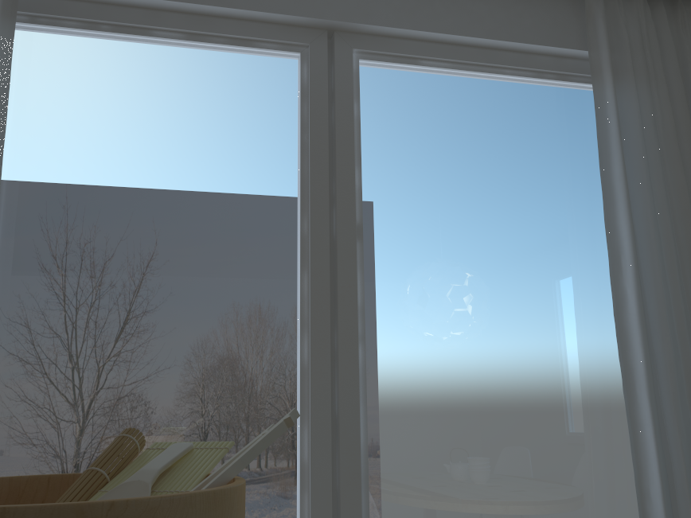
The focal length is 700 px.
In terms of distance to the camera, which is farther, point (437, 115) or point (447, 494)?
point (437, 115)

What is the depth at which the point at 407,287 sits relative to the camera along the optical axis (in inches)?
91.7

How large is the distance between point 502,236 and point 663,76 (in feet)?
2.85

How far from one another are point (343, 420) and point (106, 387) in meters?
0.70

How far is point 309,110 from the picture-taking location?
2354 mm

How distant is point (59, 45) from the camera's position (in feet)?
7.30

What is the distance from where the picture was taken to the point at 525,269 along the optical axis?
2.45m

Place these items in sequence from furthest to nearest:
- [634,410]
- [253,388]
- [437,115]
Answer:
[437,115] > [634,410] > [253,388]

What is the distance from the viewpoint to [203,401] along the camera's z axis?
210 cm

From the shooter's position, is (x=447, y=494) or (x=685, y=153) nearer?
(x=447, y=494)

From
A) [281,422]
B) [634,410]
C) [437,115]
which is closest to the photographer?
[281,422]

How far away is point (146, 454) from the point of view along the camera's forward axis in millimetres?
919

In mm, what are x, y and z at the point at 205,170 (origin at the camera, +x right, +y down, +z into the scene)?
(-448, -284, 2252)

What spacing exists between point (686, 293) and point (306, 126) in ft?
4.59

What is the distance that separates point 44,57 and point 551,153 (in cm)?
177

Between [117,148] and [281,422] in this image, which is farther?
[117,148]

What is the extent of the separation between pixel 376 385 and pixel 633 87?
1.42 m

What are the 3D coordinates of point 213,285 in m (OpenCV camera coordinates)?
(-0.41, 0.08, 2.18)

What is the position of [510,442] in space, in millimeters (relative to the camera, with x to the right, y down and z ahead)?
(533, 592, 2300)

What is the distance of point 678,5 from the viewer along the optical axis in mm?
2702

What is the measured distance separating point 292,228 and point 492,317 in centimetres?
74

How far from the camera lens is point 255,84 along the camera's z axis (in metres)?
2.36

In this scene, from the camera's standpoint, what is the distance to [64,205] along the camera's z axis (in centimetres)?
212
